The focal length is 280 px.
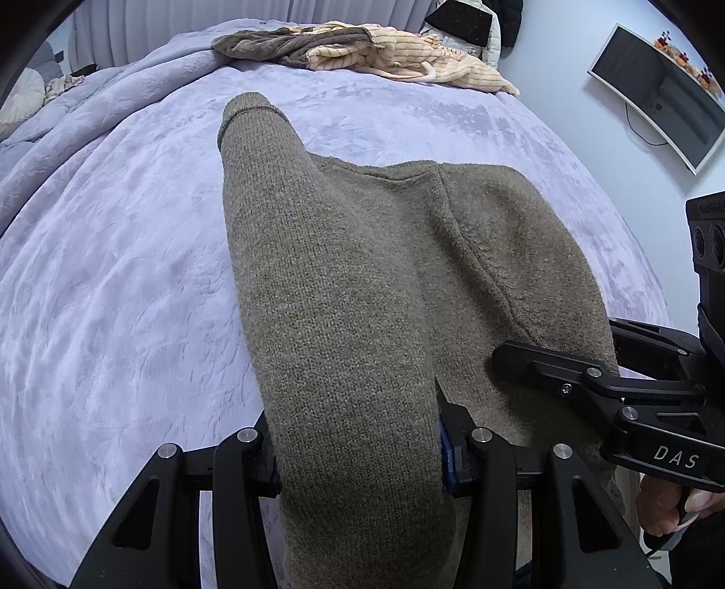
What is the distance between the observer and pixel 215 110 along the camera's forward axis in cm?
29.6

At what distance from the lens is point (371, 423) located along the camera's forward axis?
7.1 centimetres

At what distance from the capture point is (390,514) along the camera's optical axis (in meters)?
0.064

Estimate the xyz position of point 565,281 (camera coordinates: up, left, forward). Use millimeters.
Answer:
(14, -101, 114)

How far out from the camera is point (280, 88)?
1.193 feet

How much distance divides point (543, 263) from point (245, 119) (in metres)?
0.165

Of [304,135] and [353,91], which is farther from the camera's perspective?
[353,91]

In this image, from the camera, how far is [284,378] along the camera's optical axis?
73 millimetres

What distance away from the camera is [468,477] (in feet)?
0.211

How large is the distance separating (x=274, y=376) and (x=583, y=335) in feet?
0.437

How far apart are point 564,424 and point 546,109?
162.2 centimetres

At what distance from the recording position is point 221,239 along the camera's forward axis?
0.699ft

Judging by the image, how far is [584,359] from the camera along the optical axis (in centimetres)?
9.1

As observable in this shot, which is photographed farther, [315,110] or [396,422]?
[315,110]

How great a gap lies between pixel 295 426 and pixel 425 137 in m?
0.422

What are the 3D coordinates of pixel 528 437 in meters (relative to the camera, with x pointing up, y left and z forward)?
(-0.067, -0.086, 0.118)

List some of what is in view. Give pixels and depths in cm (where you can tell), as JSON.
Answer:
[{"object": "sweater", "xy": [362, 281], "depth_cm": 8.8}, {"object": "bed", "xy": [113, 271]}]

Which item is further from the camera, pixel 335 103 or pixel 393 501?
pixel 335 103
